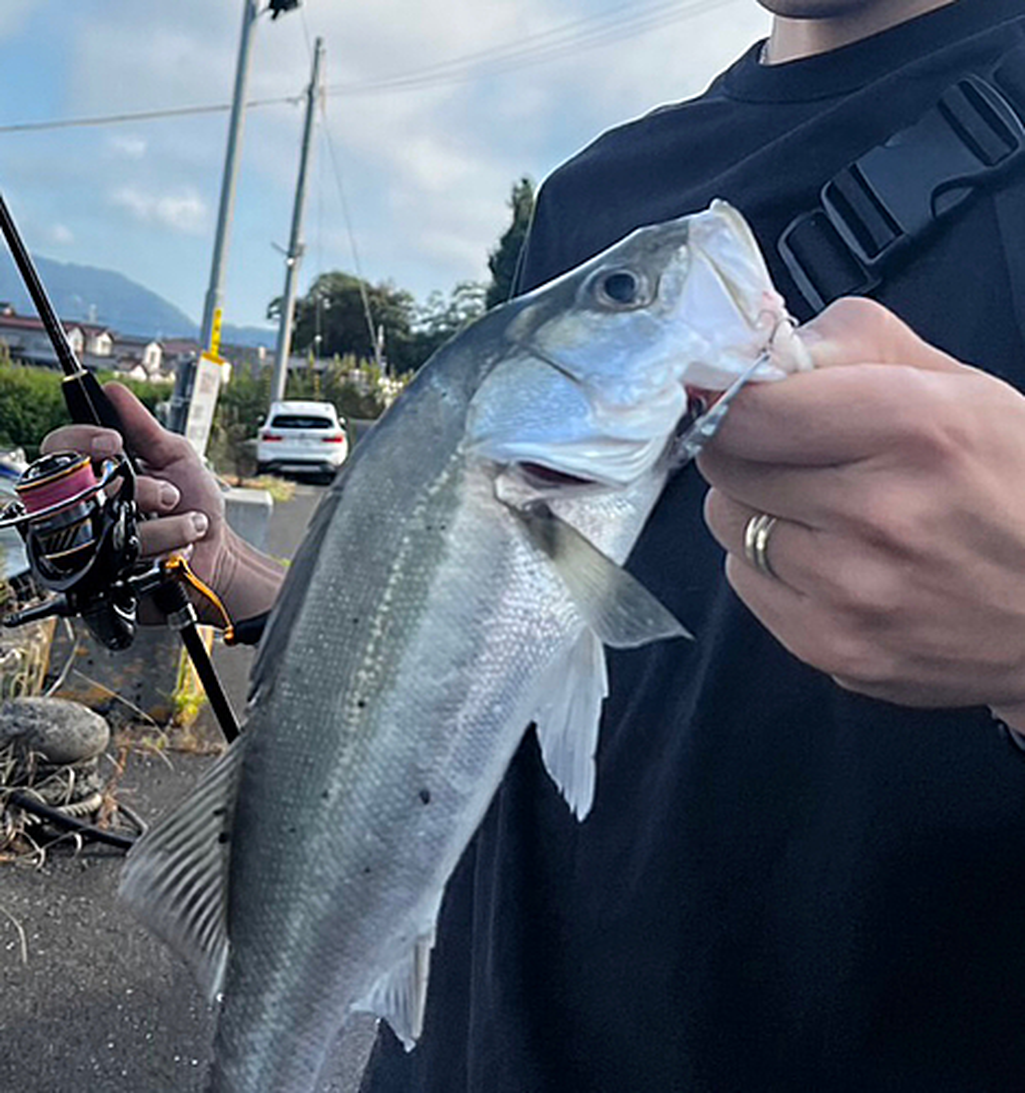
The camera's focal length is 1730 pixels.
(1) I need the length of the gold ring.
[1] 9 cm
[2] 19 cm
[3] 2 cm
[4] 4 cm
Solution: 3
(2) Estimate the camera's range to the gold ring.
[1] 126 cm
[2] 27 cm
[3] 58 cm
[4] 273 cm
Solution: 3
